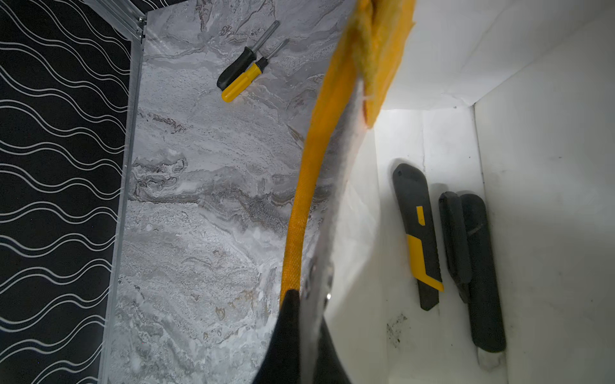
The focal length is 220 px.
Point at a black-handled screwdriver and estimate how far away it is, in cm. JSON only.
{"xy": [244, 60], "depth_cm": 34.5}
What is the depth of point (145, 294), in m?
0.33
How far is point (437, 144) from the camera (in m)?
0.27
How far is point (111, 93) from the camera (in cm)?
41.8
